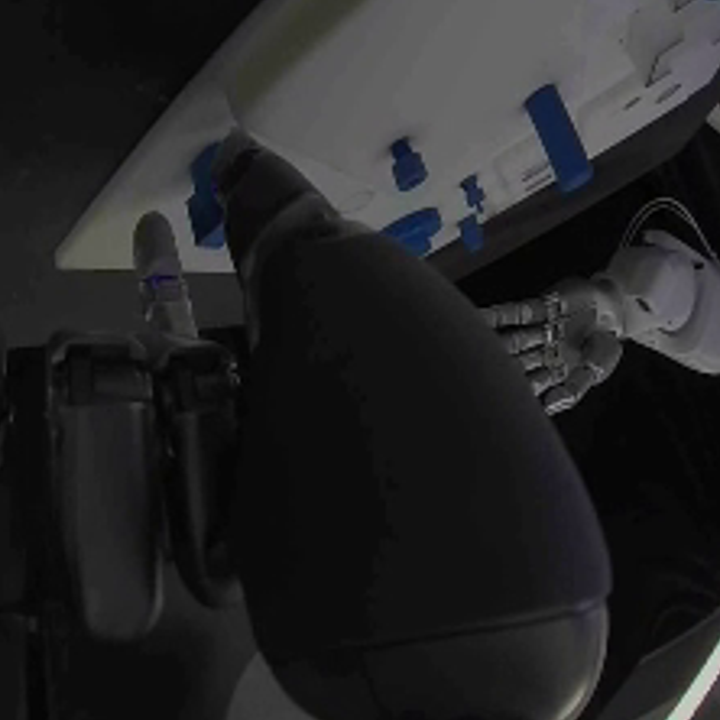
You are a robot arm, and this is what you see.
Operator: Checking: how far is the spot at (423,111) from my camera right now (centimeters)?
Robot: About 14.8 centimeters
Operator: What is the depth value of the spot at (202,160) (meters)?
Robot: About 0.133 meters
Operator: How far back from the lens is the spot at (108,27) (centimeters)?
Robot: About 8.1 centimeters
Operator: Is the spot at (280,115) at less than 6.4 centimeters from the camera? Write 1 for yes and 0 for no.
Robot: 0
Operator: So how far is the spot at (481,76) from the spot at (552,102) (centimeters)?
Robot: About 5.1 centimeters
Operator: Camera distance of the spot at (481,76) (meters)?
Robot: About 0.141 meters
